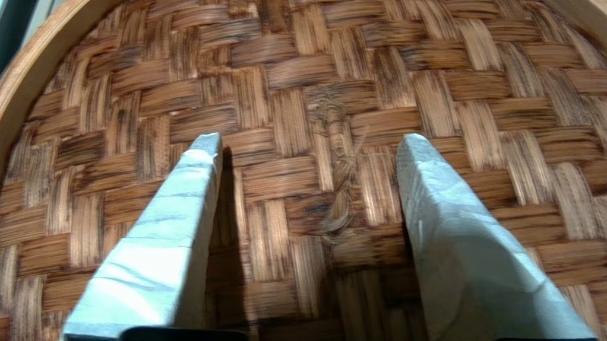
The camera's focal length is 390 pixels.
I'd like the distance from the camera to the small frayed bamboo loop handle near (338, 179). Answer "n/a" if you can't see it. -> 13.8 centimetres
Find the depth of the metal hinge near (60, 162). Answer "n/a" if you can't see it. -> n/a
